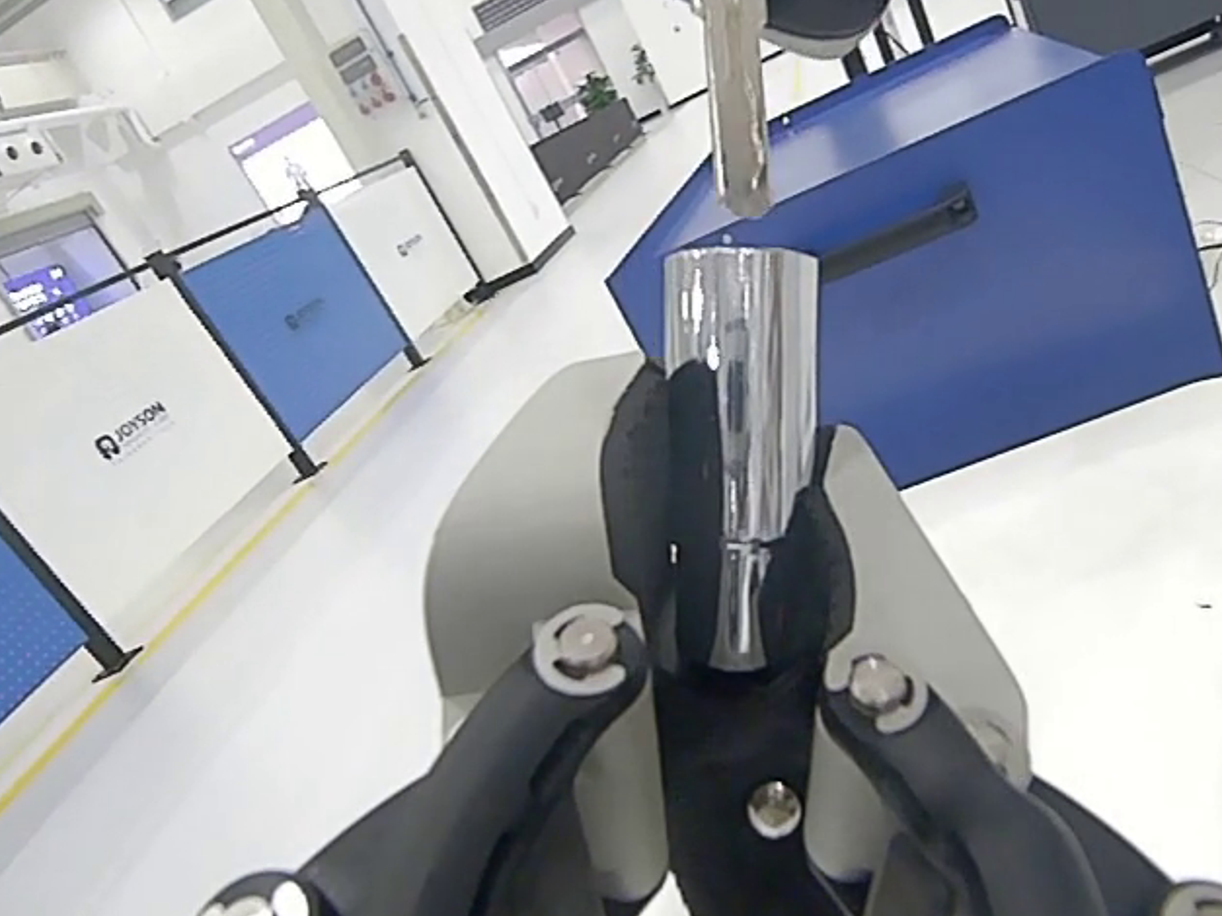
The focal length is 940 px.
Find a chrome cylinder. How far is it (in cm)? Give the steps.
Location: (737, 308)
Endpoints: (741, 248), (741, 669)
Apparent size = 669 - 248 = 421 px
Physical size ≈ 5.2 cm
Depth = focal length · physical size / apparent size = 940 · 5.2 / 421 = 11.6 cm
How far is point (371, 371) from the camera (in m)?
5.019
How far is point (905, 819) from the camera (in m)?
0.080
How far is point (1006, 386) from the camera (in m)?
0.700
